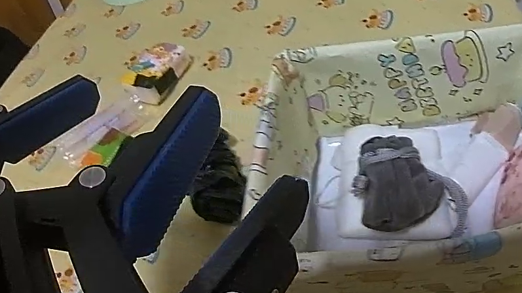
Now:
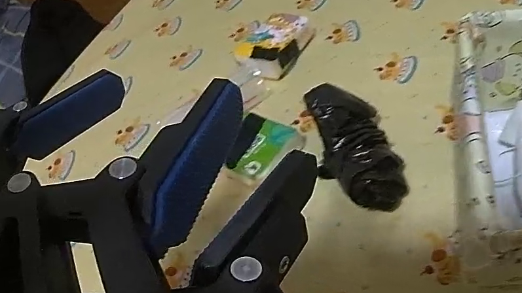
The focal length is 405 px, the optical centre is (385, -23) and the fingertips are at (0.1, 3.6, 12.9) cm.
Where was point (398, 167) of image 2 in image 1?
[238, 186]
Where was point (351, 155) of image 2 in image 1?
[198, 174]
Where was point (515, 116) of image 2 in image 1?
[344, 143]
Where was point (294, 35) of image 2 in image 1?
[171, 64]
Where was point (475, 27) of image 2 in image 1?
[289, 63]
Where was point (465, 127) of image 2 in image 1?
[251, 159]
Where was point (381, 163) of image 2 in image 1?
[219, 183]
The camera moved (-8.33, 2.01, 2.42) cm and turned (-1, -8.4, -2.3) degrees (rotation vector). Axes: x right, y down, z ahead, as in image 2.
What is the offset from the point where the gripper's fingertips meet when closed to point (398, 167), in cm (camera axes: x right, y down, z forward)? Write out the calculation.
Same point in image 1: (238, 186)
Lens distortion: too large to triangulate
Depth ≈ 24.5 cm
Right of the camera ≈ 0.9 cm
Down from the camera ≈ 12.5 cm
Offset = (right, down, depth) - fingertips = (0.9, 12.5, 24.5) - (0.1, 3.6, 12.9) = (0.8, 8.9, 11.6) cm
Would the fingertips close on that exact spot? no
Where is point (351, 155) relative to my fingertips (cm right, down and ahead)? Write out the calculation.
Same point in image 1: (198, 174)
Lens distortion: too large to triangulate
Depth ≈ 24.4 cm
Right of the camera ≈ -2.2 cm
Down from the camera ≈ 11.6 cm
Offset = (right, down, depth) - fingertips = (-2.2, 11.6, 24.4) - (0.1, 3.6, 12.9) = (-2.3, 8.0, 11.5) cm
Would the fingertips close on that exact spot? no
